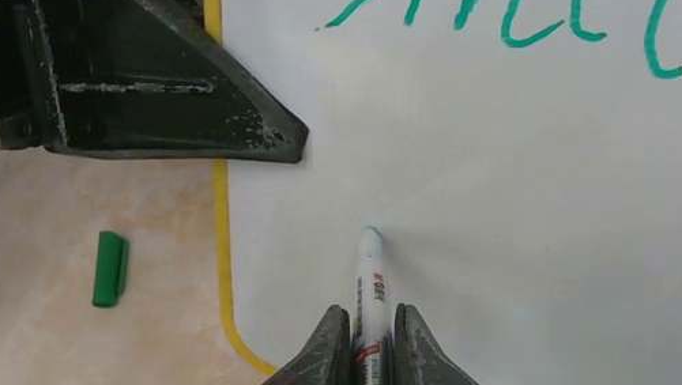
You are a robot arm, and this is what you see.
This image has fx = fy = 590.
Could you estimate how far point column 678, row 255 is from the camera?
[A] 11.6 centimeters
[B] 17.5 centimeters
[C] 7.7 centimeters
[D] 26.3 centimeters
B
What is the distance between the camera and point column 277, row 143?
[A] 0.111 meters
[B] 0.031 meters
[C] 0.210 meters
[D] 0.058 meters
C
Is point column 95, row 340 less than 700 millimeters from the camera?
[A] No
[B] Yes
B
